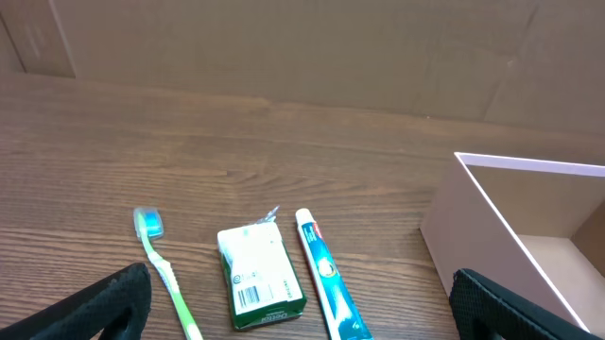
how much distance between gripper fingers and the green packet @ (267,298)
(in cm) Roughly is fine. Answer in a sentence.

The green packet @ (267,298) is located 15 cm from the end effector's fingertips.

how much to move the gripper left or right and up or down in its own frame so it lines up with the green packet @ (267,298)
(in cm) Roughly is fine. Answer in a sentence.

Aligning the claw with the green packet @ (267,298) in the tool frame takes 3 cm to the left and 11 cm down.

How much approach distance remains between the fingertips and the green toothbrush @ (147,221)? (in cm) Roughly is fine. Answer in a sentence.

Along the tool axis, the green toothbrush @ (147,221) sits beyond the tool tip by 18 cm.

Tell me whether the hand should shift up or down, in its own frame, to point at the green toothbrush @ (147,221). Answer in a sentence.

To aim directly at the green toothbrush @ (147,221), the end effector must shift, in its own frame, down.

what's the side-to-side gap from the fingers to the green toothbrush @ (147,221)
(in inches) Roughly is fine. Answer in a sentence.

The side-to-side move that centers the gripper on the green toothbrush @ (147,221) is 6 in to the left.

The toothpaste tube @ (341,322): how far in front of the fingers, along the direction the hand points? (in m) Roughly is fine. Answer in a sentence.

Along where the gripper points, the separation between its tips and the toothpaste tube @ (341,322) is 0.09 m.

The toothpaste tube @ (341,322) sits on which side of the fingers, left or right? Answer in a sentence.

The toothpaste tube @ (341,322) lies to the gripper's right.

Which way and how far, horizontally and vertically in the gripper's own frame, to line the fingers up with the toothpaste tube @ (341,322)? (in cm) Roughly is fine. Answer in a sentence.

The in-plane displacement from the gripper axis to the toothpaste tube @ (341,322) amounts to 3 cm to the right and 14 cm down.

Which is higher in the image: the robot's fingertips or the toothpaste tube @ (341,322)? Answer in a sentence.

In the image, the robot's fingertips appear higher than the toothpaste tube @ (341,322).

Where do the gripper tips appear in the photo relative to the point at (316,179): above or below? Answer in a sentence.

The gripper tips appear below the point at (316,179) in the photo.

